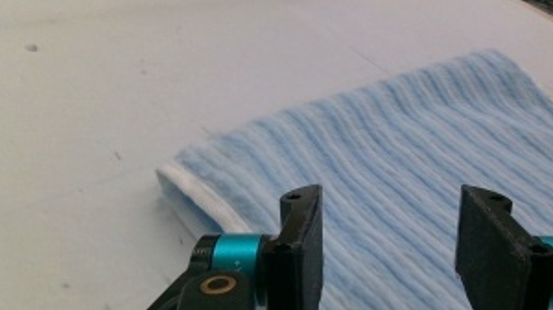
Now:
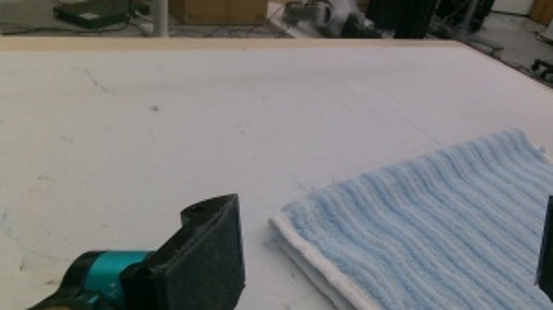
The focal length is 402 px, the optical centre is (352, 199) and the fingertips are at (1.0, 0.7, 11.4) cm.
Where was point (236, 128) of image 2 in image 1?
[137, 67]
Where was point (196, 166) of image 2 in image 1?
[77, 117]
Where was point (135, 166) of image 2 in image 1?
out of view
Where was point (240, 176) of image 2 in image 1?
[133, 125]
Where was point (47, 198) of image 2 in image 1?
out of view
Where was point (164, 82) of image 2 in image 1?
[51, 15]
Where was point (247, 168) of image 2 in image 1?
[144, 115]
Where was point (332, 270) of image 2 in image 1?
[231, 218]
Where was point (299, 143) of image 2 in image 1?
[214, 80]
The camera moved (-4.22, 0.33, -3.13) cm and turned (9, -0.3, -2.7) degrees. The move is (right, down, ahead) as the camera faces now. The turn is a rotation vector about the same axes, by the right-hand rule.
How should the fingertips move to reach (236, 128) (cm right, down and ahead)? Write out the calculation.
In image 1: (137, 67)
Lens distortion: small
With the camera's turn undone = (137, 67) rotated by (-9, 0.3, 2.7) degrees = (153, 125)
Shift in x = 153 − 236 = -83 px
Pixels from centre = 153 − 352 = -199 px
Depth = (focal length × move right − pixels from centre × move ahead) / shift = (402 × (-4.22) − (-199) × (-3.13)) / (-83) = (-1696.44 − 622.87) / (-83) = -2319.31 / (-83) = 27.9 cm
Right of the camera = (x − centre x) × depth / focal length = (236 − 352) × 27.9 / 402 = -8.1 cm
Down from the camera = (y − centre y) × depth / focal length = (128 − 199) × 27.9 / 402 = -4.9 cm
Offset = (right, down, depth) − fingertips = (-8.1, -4.9, 27.9) − (1.0, 0.7, 11.4) = (-9.1, -5.6, 16.5) cm
Would the fingertips close on that exact spot? no
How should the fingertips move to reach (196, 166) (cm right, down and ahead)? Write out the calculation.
In image 1: (77, 117)
Lens distortion: small
With the camera's turn undone = (77, 117) rotated by (-9, 0.3, 2.7) degrees = (89, 169)
Shift in x = 89 − 196 = -107 px
Pixels from centre = 89 − 352 = -263 px
Depth = (focal length × move right − pixels from centre × move ahead) / shift = (402 × (-4.22) − (-263) × (-3.13)) / (-107) = (-1696.44 − 823.19) / (-107) = -2519.63 / (-107) = 23.5 cm
Right of the camera = (x − centre x) × depth / focal length = (196 − 352) × 23.5 / 402 = -9.1 cm
Down from the camera = (y − centre y) × depth / focal length = (166 − 199) × 23.5 / 402 = -1.9 cm
Offset = (right, down, depth) − fingertips = (-9.1, -1.9, 23.5) − (1.0, 0.7, 11.4) = (-10.1, -2.6, 12.1) cm
Would the fingertips close on that exact spot? no
